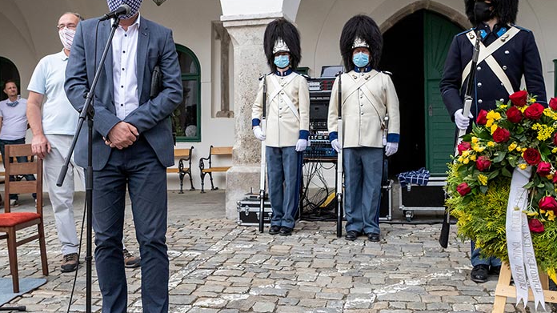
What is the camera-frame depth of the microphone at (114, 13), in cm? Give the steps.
Edges: (100, 21), (129, 7)
Physical size parallel to the image plane ≈ 15.0 cm
Apparent size = √((129 − 100)² + (21 − 7)²) = 32 px
Focal length ≈ 600 px
Distance from the camera = focal length × physical size ÷ apparent size = 600 × 15.0 ÷ 32 = 281.2 cm
